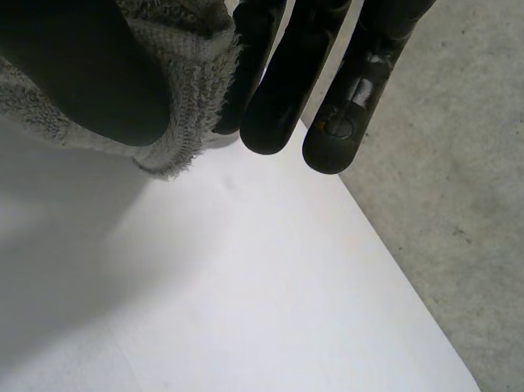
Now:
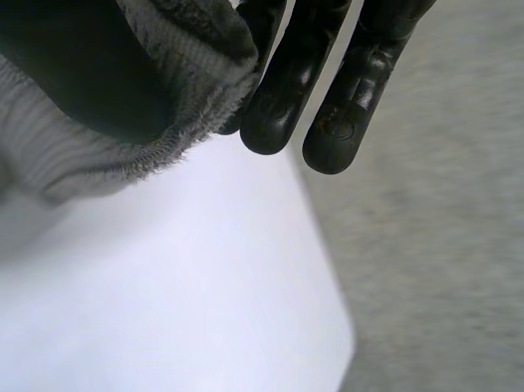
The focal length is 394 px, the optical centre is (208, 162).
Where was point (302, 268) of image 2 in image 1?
[400, 316]
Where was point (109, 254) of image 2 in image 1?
[184, 354]
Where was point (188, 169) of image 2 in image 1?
[250, 219]
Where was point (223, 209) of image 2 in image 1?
[300, 261]
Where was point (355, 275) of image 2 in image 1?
[459, 312]
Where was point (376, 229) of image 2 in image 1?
[471, 251]
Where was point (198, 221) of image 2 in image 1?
[278, 282]
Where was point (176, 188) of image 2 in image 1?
[243, 245]
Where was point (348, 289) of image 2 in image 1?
[455, 331]
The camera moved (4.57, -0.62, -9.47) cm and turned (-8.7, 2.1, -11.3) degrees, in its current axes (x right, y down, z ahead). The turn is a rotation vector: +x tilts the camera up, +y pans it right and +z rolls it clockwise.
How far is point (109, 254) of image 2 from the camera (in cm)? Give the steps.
Match in image 1: (184, 354)
Lens distortion: small
Corrected for the turn = (184, 354) rotated by (8.7, -2.1, 11.3) degrees = (142, 276)
Parallax in x = 142 − 109 = 33 px
Pixels from centre = 142 − 208 = -66 px
Depth = (focal length × move right − pixels from centre × move ahead) ÷ parallax = (394 × 4.57 − (-66) × (-9.47)) ÷ 33 = (1800.58 − 625.02) ÷ 33 = 1175.56 ÷ 33 = 35.6 cm
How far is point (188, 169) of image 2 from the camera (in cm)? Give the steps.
Match in image 1: (250, 219)
Lens distortion: small
Corrected for the turn = (250, 219) rotated by (8.7, -2.1, 11.3) degrees = (229, 165)
Parallax in x = 229 − 188 = 41 px
Pixels from centre = 229 − 208 = 21 px
Depth = (focal length × move right − pixels from centre × move ahead) ÷ parallax = (394 × 4.57 − 21 × (-9.47)) ÷ 41 = (1800.58 − (-198.87)) ÷ 41 = 1999.45 ÷ 41 = 48.8 cm
